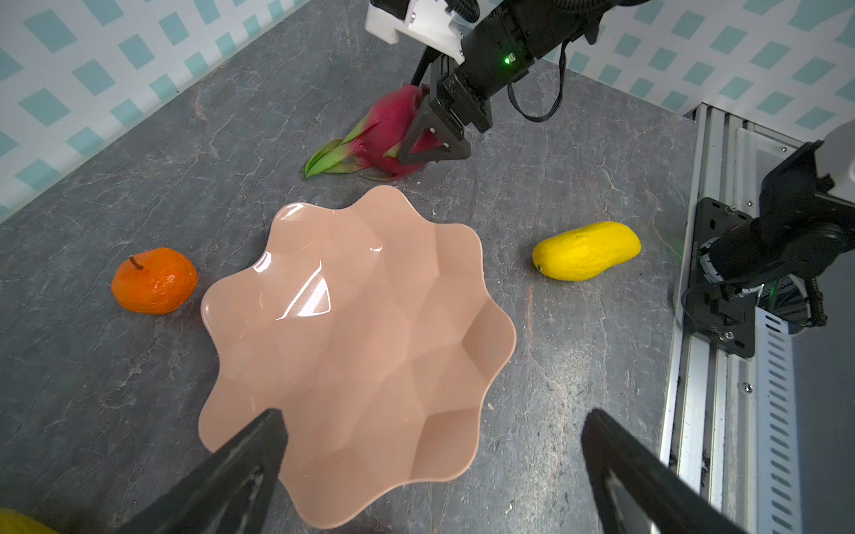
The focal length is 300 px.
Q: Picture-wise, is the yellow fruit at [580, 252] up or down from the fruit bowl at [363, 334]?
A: up
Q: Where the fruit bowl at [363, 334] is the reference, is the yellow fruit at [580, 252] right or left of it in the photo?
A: right
